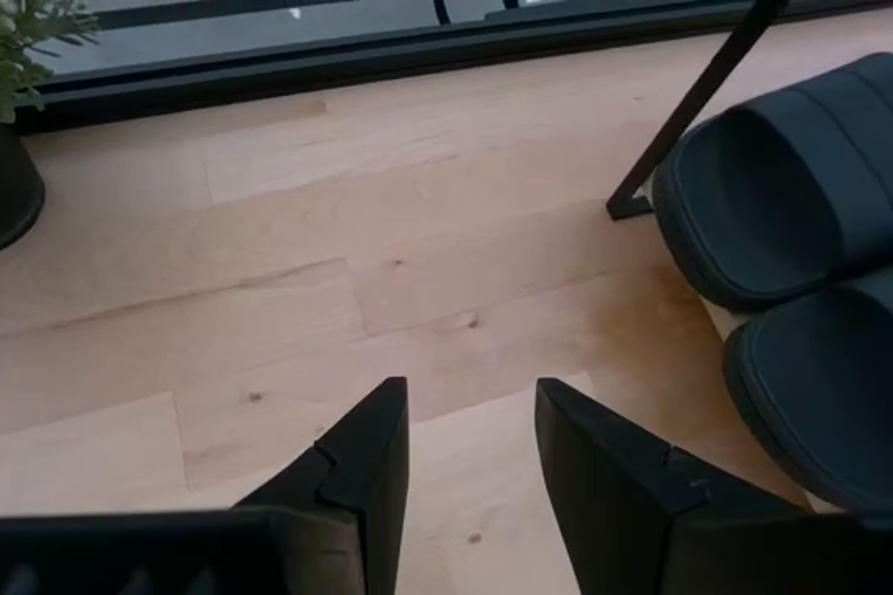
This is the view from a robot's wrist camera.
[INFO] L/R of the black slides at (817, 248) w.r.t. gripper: Right
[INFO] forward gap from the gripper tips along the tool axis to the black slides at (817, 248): 0.13 metres
